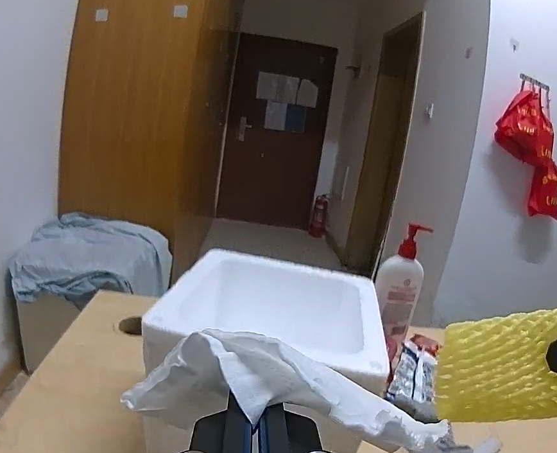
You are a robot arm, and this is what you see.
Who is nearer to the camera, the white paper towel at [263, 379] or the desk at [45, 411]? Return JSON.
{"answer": "white paper towel"}

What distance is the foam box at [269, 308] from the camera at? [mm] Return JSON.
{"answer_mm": 405}

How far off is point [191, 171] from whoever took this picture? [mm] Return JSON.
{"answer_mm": 2011}

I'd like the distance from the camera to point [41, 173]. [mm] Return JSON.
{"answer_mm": 1445}

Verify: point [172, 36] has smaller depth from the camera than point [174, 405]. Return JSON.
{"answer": false}

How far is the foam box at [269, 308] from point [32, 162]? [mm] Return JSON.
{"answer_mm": 1411}

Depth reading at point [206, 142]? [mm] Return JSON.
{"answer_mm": 2550}

